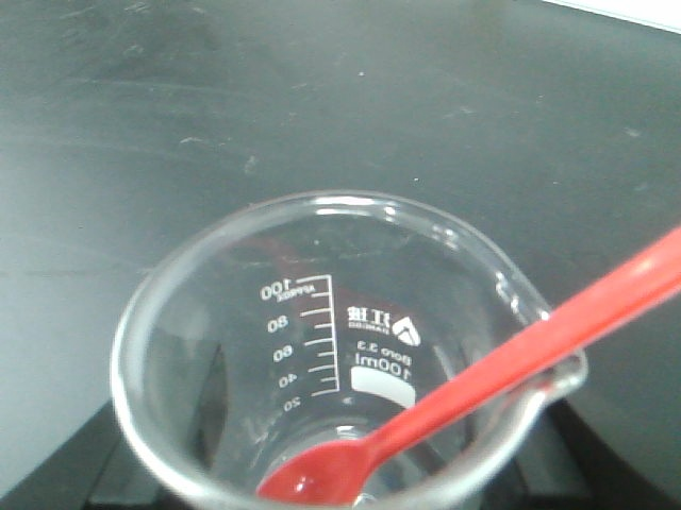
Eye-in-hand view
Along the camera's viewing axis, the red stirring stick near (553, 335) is 7.2cm out.
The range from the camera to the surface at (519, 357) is 7.5cm.
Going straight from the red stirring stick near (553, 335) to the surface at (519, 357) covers 0.6cm.
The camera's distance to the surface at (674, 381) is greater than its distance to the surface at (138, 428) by 7.9cm.
